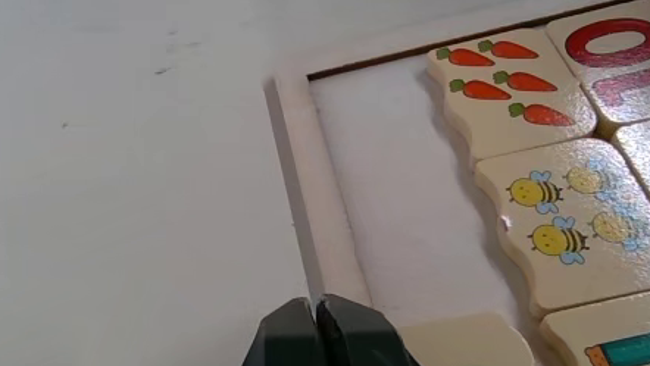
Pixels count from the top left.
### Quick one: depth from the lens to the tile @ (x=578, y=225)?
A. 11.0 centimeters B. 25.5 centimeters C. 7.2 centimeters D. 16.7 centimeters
A

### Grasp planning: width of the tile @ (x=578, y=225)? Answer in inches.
1.1 inches

